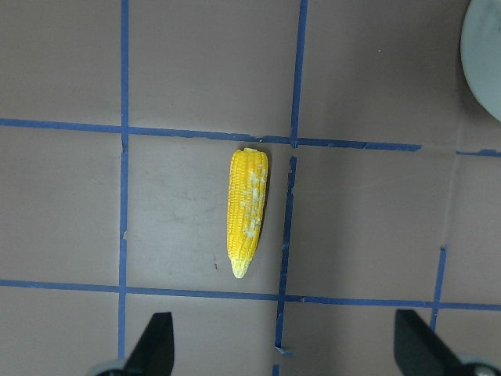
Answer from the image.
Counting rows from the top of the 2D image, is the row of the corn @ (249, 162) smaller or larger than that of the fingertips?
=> The row number is smaller for the corn @ (249, 162).
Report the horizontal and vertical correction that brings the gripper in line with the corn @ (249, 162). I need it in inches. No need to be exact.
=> Left 1 inch / up 2 inches.
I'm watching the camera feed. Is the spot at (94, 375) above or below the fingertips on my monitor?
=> The spot at (94, 375) appears below the fingertips in the image.
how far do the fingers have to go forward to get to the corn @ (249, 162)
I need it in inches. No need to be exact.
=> 13 inches.
